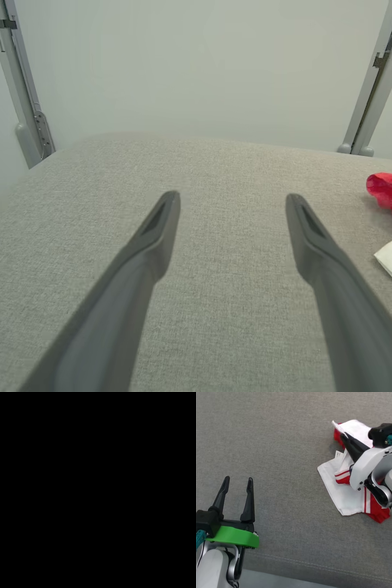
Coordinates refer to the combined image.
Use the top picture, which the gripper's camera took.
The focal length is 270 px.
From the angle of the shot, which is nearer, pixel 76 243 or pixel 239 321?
pixel 239 321

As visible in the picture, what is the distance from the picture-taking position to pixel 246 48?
677 mm

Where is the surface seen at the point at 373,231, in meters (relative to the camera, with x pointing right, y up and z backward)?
(0.186, -0.037, -0.261)

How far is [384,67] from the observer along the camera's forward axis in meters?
0.639

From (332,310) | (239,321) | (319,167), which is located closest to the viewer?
(332,310)

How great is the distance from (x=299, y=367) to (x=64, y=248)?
215 millimetres

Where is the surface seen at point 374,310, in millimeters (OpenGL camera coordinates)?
(41, -27, -58)

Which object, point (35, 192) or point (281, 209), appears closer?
point (281, 209)

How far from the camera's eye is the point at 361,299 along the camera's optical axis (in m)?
0.060

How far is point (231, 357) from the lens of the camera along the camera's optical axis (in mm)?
177

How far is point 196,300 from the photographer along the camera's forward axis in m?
0.208

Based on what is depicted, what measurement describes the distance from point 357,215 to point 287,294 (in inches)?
5.55

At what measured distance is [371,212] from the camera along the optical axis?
285 millimetres

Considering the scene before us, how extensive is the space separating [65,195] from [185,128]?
0.562 metres

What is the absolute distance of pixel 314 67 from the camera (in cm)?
67.0

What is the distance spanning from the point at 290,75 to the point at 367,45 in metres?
0.203

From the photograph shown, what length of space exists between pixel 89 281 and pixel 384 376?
0.219m

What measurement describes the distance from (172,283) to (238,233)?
0.080 meters

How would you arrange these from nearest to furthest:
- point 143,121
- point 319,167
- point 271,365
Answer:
point 271,365 → point 319,167 → point 143,121

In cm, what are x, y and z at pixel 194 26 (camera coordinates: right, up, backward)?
(-0.3, 43.8, -67.0)

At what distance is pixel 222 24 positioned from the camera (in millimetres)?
656

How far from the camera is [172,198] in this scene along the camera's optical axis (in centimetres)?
10.1
